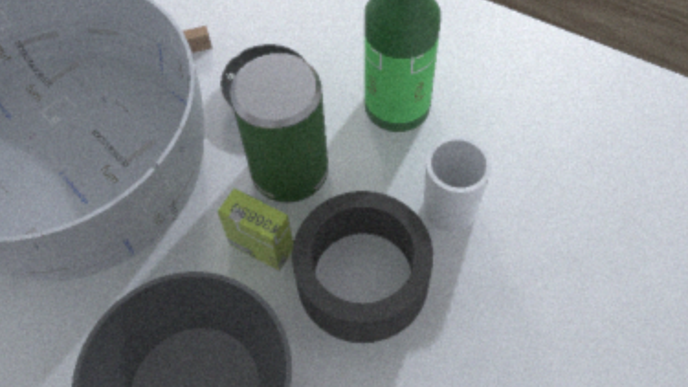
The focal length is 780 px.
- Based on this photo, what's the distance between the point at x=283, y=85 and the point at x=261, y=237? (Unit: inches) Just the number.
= 4.4
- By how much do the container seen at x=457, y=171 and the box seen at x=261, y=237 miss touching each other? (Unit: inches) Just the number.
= 4.2
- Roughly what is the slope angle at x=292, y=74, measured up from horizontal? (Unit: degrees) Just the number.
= 0
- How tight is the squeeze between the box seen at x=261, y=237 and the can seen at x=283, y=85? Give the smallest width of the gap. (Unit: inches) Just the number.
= 1.0
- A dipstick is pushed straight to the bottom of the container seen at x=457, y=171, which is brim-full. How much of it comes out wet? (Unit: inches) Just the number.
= 2.5
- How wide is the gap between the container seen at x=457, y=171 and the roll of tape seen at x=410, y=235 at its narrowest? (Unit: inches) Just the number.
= 0.7
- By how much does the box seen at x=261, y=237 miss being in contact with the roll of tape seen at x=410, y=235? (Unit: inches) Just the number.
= 0.3
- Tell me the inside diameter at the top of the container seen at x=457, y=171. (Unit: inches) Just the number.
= 1.6
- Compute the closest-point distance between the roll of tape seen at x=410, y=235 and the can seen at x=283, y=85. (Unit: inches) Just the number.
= 1.2
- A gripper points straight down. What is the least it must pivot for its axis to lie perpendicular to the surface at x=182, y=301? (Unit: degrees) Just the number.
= 62
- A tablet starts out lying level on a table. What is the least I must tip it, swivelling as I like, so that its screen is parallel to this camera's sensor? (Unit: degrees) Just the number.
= 28
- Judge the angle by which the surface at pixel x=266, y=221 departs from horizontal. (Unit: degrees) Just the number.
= 1
